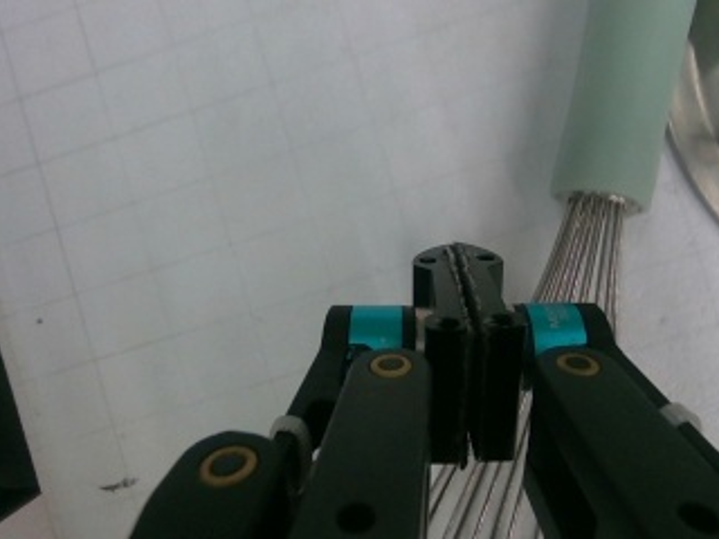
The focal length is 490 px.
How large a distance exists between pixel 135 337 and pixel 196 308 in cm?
1.9

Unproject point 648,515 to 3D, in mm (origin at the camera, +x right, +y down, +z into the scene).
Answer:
(27, 23, 43)

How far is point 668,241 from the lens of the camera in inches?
4.55

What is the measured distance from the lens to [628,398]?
5.8 centimetres

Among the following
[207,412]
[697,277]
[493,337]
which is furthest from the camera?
[207,412]

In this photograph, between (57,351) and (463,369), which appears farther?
(57,351)

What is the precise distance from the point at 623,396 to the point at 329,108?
10.2 centimetres

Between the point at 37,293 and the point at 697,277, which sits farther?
the point at 37,293

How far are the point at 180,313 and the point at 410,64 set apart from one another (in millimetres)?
90

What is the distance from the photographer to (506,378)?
72 millimetres

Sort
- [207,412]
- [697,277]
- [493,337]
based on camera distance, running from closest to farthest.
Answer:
[493,337]
[697,277]
[207,412]

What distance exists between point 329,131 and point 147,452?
100 millimetres

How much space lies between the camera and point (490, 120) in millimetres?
123

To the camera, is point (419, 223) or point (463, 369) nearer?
point (463, 369)

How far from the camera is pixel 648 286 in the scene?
0.116 metres

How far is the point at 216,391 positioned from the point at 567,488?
98mm

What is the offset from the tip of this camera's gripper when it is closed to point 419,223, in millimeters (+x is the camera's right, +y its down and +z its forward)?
(-3, -18, 15)

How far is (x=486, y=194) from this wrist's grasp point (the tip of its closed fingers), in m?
0.032

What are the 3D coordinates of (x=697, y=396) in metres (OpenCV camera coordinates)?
(0.084, 0.031, 0.113)

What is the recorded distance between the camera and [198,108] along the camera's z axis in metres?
0.137

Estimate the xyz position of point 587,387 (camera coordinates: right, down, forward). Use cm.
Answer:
(2.9, 1.5, 6.0)

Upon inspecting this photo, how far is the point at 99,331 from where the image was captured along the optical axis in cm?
14.0

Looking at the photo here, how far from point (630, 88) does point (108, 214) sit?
0.137 meters

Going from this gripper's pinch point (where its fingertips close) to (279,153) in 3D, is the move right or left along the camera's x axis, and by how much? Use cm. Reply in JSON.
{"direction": "left", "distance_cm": 4.0}

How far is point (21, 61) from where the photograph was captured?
14.5cm

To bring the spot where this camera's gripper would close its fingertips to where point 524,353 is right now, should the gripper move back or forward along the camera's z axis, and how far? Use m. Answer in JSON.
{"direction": "back", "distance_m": 0.039}

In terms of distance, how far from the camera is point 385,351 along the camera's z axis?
2.78 inches
